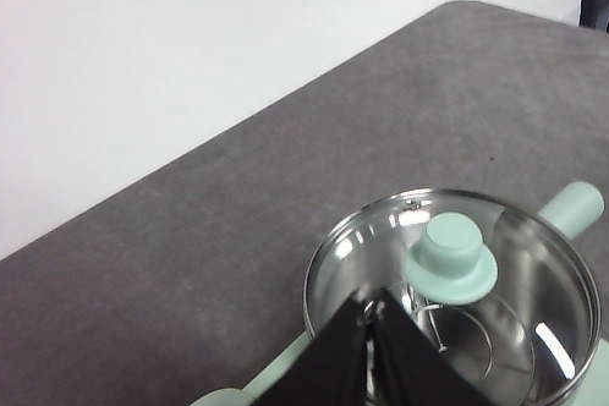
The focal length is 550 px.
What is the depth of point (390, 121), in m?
0.690
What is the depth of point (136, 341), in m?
0.453
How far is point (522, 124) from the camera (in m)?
0.677
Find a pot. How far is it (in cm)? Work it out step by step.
Pixel: (522, 341)
Edge pixels: (354, 214), (599, 332)
Size in the image = √((599 − 354)² + (332 − 214)²) = 272 px
Real size ≈ 15.6 cm
Distance from the camera = focal length × real size ÷ size in the image = 550 × 15.6 ÷ 272 = 31.5 cm
